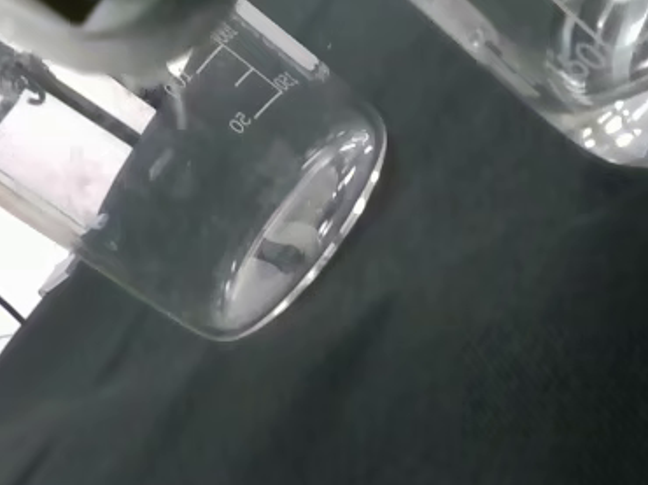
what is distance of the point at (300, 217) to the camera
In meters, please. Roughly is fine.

About 0.21 meters

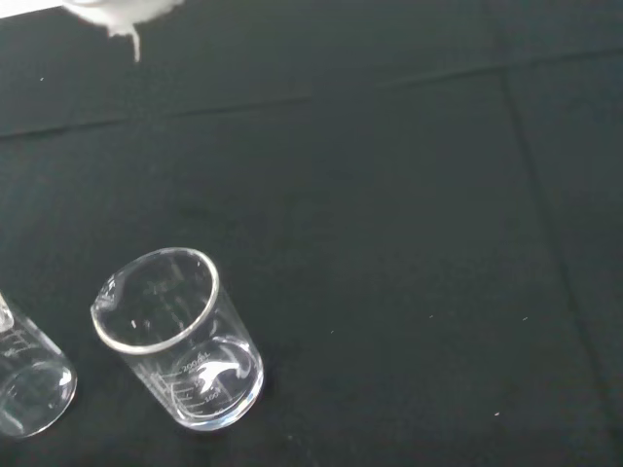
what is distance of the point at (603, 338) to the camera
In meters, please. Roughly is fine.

About 0.35 meters

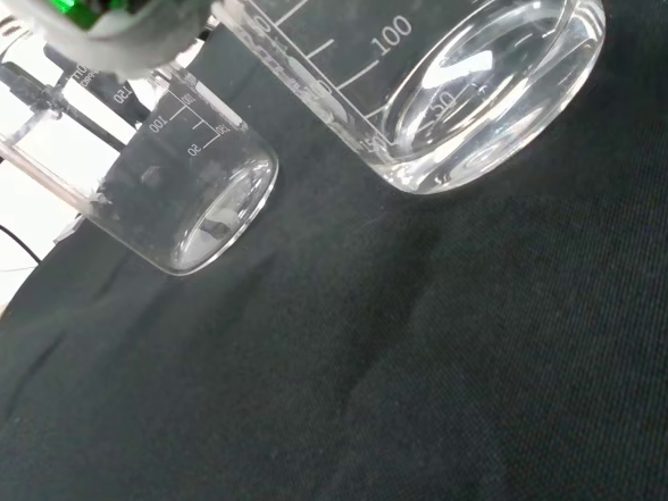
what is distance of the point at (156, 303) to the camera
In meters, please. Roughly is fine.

About 0.26 meters

